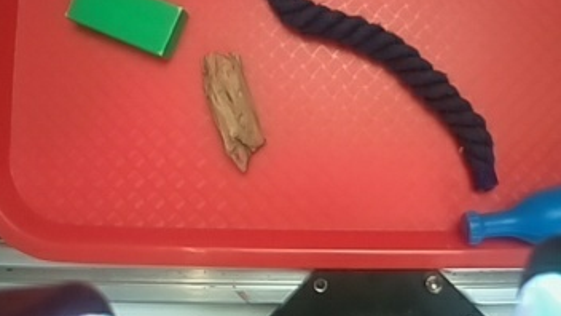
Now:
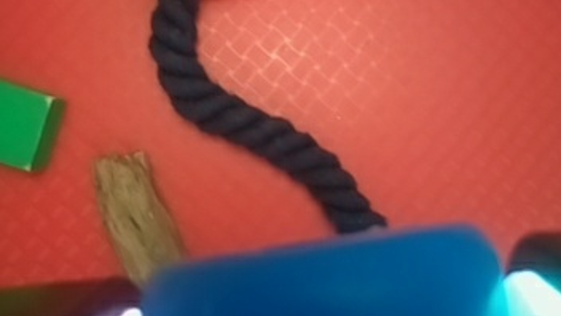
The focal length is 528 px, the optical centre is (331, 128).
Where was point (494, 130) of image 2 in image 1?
[495, 62]
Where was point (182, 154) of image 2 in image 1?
[264, 58]
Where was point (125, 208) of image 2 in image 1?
[222, 85]
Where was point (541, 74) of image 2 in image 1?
[534, 24]
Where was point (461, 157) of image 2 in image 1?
[468, 79]
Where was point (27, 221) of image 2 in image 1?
[153, 95]
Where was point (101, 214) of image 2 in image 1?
[204, 94]
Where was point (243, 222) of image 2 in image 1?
[302, 110]
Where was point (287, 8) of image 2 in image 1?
out of view
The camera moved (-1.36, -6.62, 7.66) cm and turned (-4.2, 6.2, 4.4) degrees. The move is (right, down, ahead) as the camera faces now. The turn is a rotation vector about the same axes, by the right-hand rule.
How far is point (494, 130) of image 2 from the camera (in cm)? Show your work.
In image 1: (495, 62)
Lens distortion: small
Without the rotation = (495, 62) rotated by (4.2, -6.2, -4.4) degrees = (429, 14)
Disparity in y = 14 − 130 = -116 px
Pixels from centre = 14 − 128 = -114 px
Depth = (focal length × move down − pixels from centre × move ahead) / disparity = (528 × (-6.62) − (-114) × 7.66) / (-116) = (-3495.36 − (-873.24)) / (-116) = -2622.12 / (-116) = 22.6 cm
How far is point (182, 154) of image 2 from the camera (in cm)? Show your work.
In image 1: (264, 58)
Lens distortion: small
Without the rotation = (264, 58) rotated by (4.2, -6.2, -4.4) degrees = (197, 24)
Disparity in y = 24 − 154 = -130 px
Pixels from centre = 24 − 128 = -104 px
Depth = (focal length × move down − pixels from centre × move ahead) / disparity = (528 × (-6.62) − (-104) × 7.66) / (-130) = (-3495.36 − (-796.64)) / (-130) = -2698.72 / (-130) = 20.8 cm
